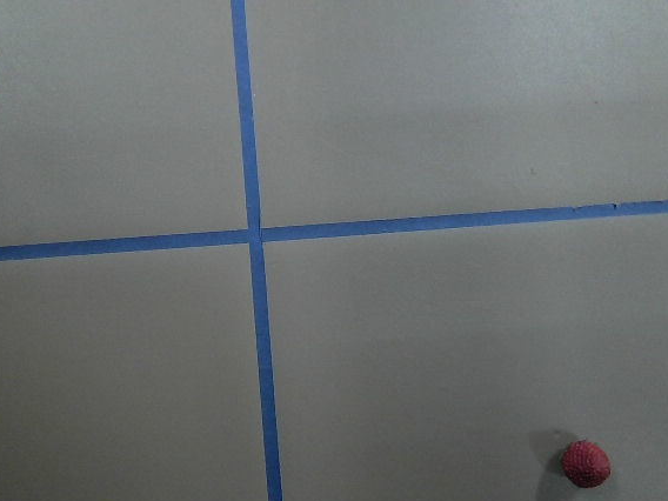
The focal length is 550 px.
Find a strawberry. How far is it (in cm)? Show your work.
Pixel: (586, 465)
Opposite edges: (569, 480), (601, 448)
Apparent span = √((601 - 569)² + (480 - 448)²) = 45 px
True span ≈ 3.0 cm
Depth = focal length × true span / apparent span = 550 × 3.0 / 45 = 36.7 cm
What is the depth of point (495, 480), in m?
0.39
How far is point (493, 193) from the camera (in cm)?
39.6
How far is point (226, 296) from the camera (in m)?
0.38
